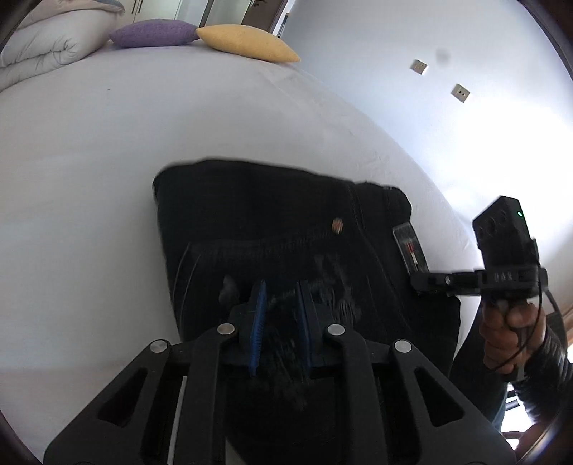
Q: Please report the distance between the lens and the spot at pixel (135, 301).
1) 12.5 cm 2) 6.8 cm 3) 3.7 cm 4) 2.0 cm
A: 1
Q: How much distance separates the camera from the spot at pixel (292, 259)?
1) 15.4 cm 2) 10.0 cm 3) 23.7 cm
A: 1
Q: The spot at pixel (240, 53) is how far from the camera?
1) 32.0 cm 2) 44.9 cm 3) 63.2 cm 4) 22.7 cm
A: 3
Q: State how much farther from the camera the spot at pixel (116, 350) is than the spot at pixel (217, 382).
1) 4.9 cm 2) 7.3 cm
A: 1
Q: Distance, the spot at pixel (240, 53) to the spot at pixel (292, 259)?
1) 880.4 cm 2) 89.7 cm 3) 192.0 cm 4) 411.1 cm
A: 2
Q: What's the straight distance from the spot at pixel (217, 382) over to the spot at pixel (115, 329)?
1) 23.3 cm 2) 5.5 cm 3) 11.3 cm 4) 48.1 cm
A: 3
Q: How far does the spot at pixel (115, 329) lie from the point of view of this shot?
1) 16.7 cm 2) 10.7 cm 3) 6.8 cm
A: 2
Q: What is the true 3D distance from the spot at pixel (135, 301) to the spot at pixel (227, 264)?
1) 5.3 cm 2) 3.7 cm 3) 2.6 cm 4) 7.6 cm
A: 4
